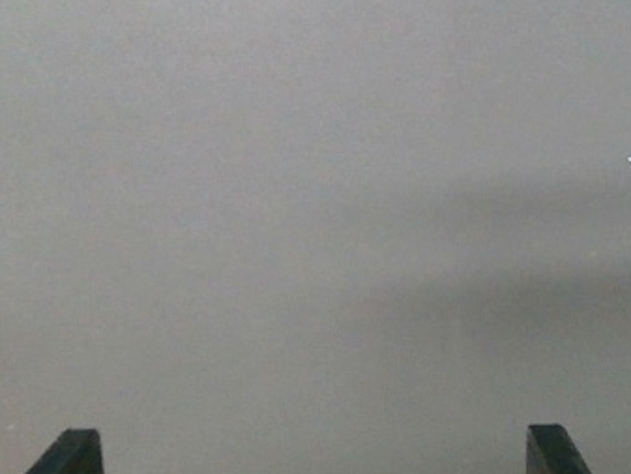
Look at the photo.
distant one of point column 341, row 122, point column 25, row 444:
point column 25, row 444
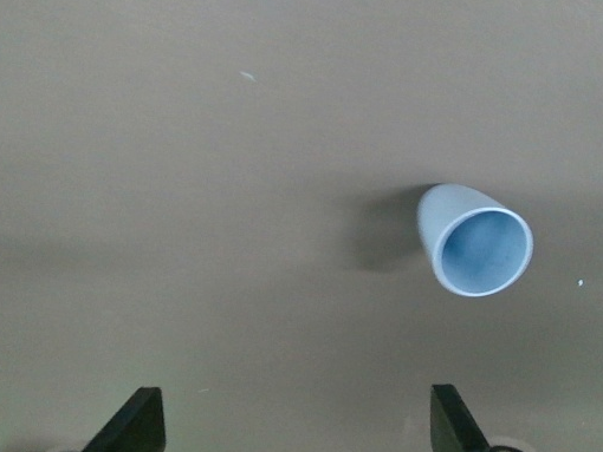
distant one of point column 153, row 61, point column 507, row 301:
point column 507, row 301
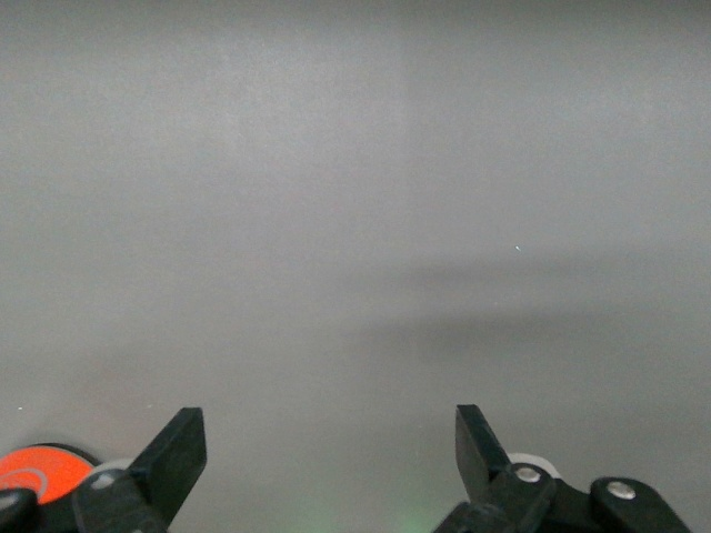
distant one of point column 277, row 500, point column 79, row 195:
point column 277, row 500
